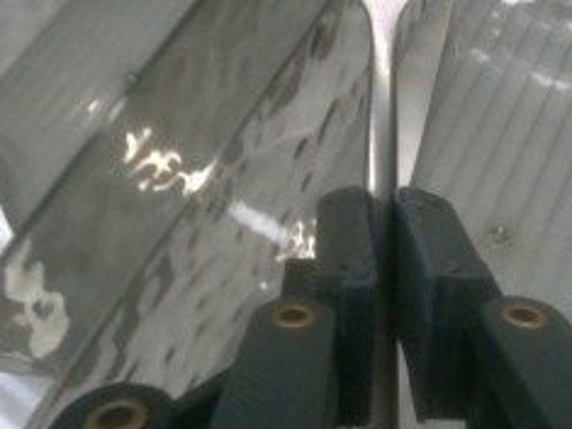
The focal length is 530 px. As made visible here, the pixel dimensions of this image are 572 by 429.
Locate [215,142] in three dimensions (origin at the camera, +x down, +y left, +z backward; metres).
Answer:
(-0.030, 0.028, -0.219)

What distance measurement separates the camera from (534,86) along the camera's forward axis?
0.221 metres

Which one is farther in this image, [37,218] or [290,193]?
[290,193]

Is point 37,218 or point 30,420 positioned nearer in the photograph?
point 37,218

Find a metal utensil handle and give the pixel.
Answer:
(378, 59)

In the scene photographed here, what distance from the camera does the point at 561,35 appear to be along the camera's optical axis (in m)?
0.228

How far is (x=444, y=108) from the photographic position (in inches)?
8.89

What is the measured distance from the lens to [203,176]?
0.223 meters

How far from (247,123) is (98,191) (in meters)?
0.081

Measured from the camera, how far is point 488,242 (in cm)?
19.9

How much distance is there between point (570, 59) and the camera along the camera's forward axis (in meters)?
0.222

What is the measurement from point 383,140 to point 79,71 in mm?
238

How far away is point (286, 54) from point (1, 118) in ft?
0.505

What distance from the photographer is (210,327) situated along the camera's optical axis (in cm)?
21.4

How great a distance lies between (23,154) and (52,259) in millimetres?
122

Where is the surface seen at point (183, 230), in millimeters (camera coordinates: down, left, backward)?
(6, 42, -226)

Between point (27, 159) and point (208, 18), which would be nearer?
point (208, 18)

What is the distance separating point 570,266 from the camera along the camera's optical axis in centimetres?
18.9
